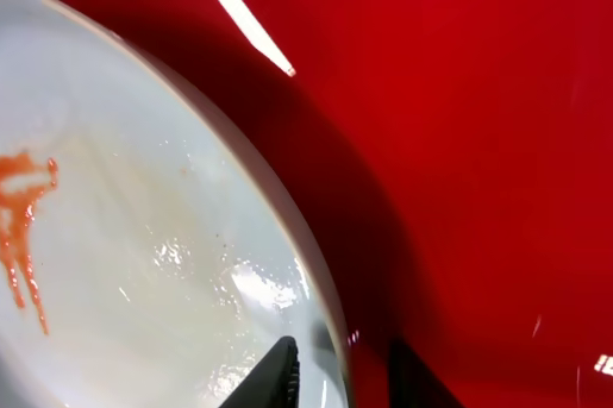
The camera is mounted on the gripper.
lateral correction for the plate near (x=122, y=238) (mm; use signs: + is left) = 67
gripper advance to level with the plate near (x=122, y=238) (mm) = 31
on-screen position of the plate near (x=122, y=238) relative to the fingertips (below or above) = above
